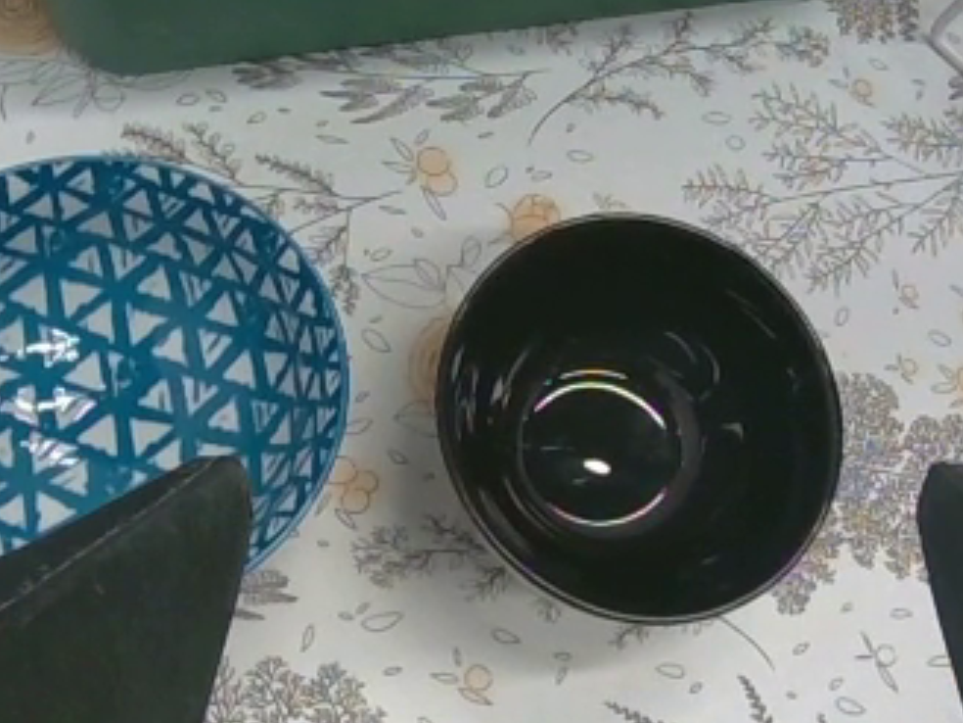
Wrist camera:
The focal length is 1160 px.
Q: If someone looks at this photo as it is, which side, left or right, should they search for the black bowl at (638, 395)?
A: right
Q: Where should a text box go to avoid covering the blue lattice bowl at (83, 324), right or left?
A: right
